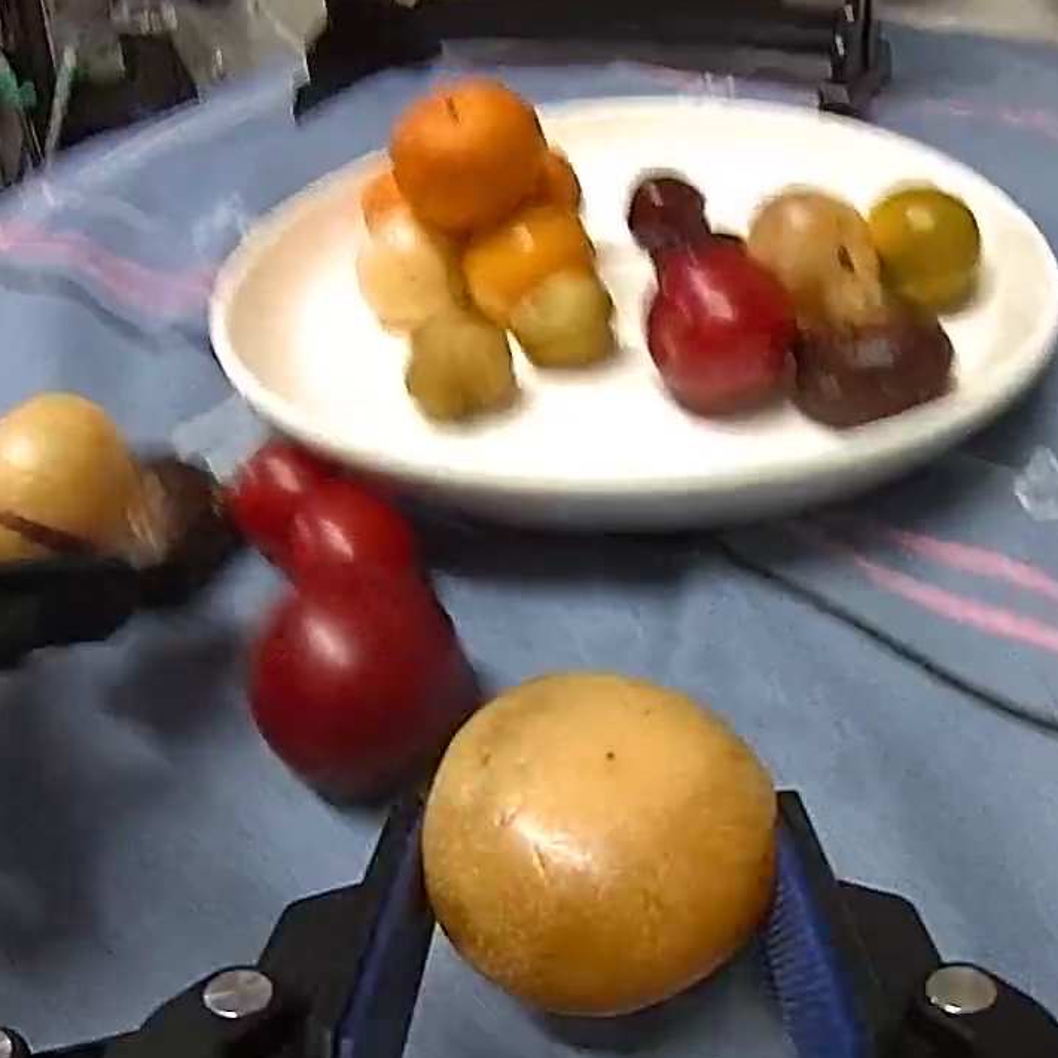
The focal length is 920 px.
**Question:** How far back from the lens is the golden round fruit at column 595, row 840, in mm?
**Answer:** 98 millimetres.

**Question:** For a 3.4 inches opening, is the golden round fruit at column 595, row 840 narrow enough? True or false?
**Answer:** True.

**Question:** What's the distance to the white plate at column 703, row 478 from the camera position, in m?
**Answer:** 0.171 metres.

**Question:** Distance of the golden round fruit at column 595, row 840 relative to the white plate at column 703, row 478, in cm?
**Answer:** 9.0 centimetres.

